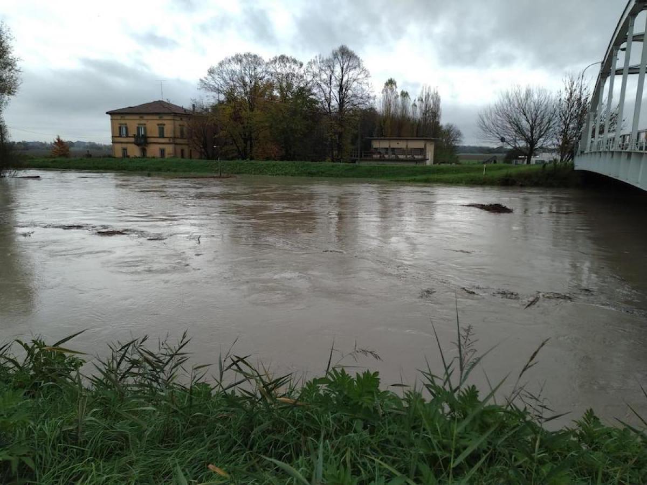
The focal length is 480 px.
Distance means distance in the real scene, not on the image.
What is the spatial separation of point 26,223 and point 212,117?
50.4m

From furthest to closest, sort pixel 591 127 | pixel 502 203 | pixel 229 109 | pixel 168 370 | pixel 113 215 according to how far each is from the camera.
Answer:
pixel 229 109
pixel 591 127
pixel 502 203
pixel 113 215
pixel 168 370

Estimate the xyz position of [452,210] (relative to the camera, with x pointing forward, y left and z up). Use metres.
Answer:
(18.41, -4.98, 1.22)

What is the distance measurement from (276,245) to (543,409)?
7488mm

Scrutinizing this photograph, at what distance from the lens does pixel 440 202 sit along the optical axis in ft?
72.0

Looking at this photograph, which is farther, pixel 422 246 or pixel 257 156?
pixel 257 156

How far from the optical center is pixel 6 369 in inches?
131

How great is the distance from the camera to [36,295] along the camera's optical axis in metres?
6.72

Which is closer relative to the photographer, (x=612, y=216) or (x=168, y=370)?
(x=168, y=370)

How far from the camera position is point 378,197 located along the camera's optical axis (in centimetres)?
2420

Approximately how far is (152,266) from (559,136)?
5016cm

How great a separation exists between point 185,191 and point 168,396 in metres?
24.4

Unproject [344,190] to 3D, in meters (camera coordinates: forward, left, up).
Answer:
(29.44, -1.28, 3.21)

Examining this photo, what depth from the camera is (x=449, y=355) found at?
16.3 ft

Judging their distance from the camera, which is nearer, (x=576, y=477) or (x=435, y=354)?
(x=576, y=477)

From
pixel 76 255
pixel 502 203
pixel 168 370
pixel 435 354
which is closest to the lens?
pixel 168 370

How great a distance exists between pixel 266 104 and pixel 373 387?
5847cm

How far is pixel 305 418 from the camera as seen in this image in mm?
2605

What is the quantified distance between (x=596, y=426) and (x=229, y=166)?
52795 mm

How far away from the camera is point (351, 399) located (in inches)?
101

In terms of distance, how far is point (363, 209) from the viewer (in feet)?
60.3

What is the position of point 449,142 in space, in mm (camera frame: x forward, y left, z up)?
(79375, -21033, 16638)

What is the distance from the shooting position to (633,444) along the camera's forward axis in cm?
241
